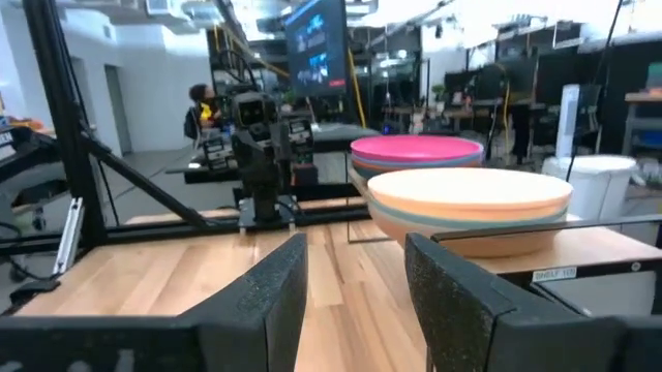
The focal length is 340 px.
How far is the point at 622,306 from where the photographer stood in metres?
0.270

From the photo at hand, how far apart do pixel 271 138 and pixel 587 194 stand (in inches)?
98.10

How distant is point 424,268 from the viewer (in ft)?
0.290

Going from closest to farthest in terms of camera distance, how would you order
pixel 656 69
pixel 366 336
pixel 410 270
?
pixel 410 270, pixel 366 336, pixel 656 69

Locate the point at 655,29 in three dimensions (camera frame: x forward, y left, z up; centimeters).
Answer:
(373.6, -366.5, 178.7)

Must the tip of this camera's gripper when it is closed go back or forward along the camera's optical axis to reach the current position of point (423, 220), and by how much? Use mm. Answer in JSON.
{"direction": "forward", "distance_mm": 167}

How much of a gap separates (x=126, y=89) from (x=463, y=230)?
19.900ft

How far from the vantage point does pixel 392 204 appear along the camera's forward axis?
29.5 cm

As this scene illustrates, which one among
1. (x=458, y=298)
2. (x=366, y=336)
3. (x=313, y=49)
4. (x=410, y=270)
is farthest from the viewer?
(x=313, y=49)

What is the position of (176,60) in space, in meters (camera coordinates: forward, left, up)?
(5.107, 2.341, 1.969)

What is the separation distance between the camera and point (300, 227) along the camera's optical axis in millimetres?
746

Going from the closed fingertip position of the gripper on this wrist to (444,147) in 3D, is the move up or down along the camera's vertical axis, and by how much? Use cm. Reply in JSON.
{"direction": "up", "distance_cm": 8.6}

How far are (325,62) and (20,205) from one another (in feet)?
8.320

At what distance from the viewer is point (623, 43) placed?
145.94 inches

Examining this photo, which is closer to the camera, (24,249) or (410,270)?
(410,270)

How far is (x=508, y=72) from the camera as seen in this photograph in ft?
12.858

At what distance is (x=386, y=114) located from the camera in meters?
5.284

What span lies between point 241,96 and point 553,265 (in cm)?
49.6

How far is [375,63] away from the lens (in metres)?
5.150

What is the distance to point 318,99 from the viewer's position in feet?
4.460

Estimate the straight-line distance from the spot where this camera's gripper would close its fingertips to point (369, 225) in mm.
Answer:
641

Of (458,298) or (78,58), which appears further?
(78,58)

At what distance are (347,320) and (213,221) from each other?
436mm

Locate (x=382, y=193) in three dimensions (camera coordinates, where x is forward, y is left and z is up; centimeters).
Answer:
(30.7, -4.9, -0.5)

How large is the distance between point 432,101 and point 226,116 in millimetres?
4942

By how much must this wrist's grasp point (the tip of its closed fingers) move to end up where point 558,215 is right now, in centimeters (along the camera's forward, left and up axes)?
(16.4, -17.9, -0.4)

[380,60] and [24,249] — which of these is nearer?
[24,249]
